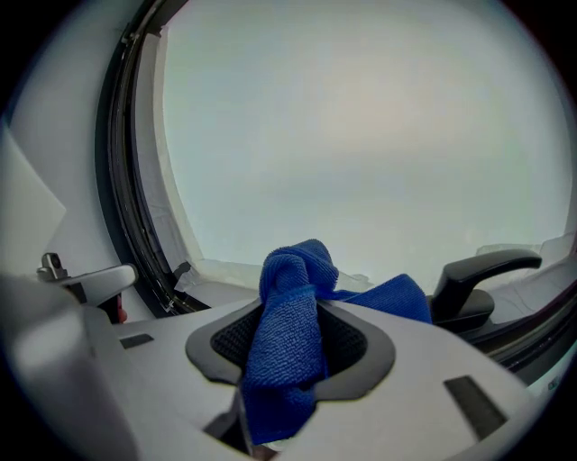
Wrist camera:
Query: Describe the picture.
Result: A wide-angle view shows a crumpled blue cloth in a dark-edged gripper, with a large pale panel behind it and dark curved edging on the left.
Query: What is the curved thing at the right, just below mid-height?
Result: It is a black, curved, handle-like part.
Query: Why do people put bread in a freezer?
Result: Freezing bread slows spoilage, so it keeps for longer.
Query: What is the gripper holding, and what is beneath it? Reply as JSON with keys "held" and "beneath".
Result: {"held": "blue cloth", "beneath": "white surface"}
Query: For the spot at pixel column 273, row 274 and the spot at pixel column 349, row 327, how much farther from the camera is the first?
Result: roughly 0.036 m
